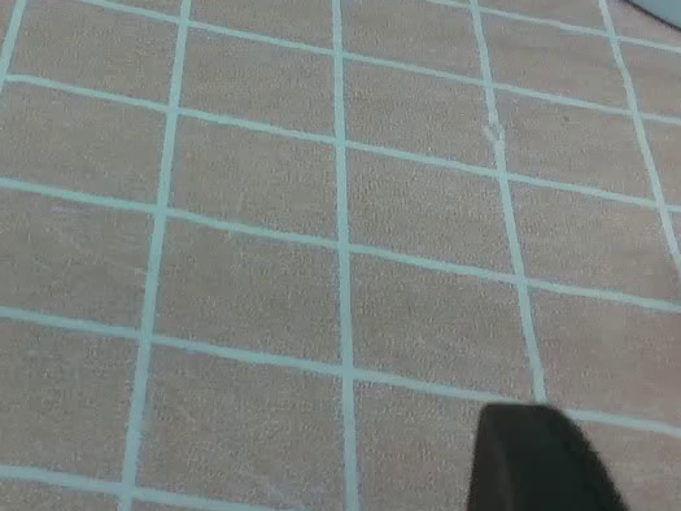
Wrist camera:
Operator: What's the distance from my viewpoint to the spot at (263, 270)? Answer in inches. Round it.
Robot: Depth: 11 inches.
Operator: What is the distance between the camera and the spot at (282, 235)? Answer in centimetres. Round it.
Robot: Looks like 30 centimetres.
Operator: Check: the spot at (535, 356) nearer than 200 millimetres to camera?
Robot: No
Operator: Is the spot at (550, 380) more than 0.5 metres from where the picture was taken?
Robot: No
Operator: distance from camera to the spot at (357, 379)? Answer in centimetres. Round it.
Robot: Around 28 centimetres.
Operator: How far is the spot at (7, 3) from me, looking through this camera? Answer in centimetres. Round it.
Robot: Roughly 33 centimetres from the viewpoint.
